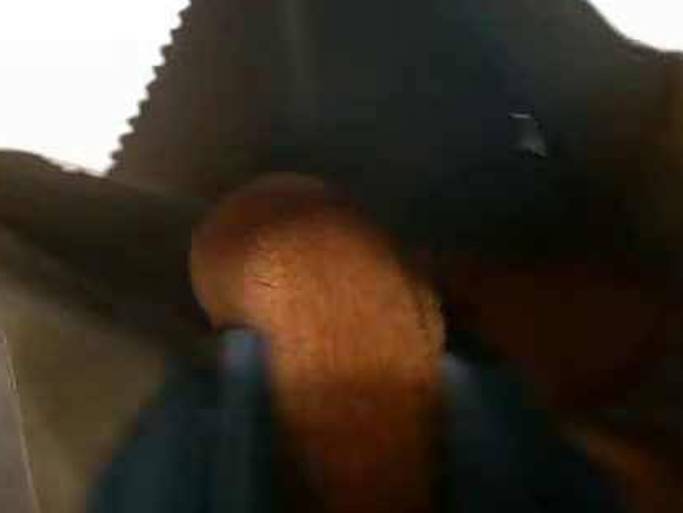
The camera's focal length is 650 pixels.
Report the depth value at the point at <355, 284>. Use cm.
About 7.4 cm from the camera.
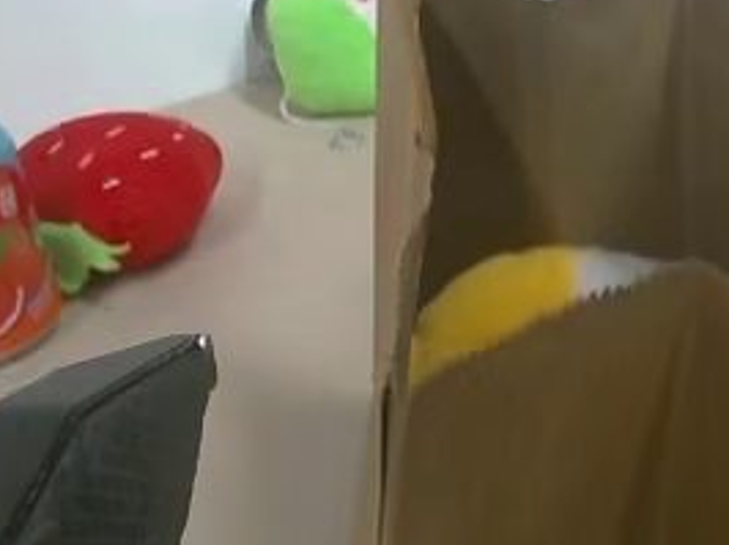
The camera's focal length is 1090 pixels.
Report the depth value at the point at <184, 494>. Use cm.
About 9.5 cm from the camera.
